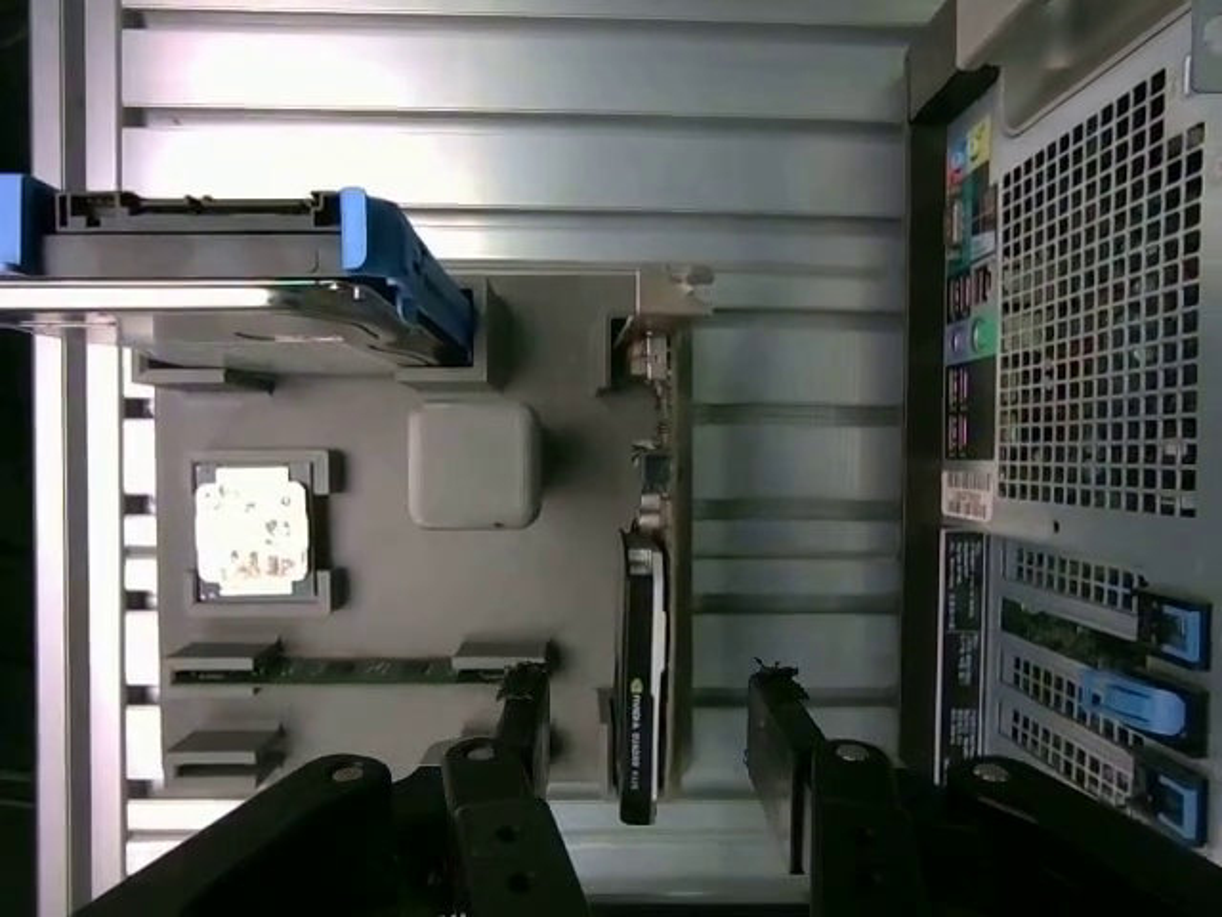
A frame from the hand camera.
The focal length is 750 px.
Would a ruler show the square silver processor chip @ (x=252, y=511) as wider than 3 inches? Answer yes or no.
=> No.
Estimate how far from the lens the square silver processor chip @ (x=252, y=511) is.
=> Roughly 28.9 centimetres.
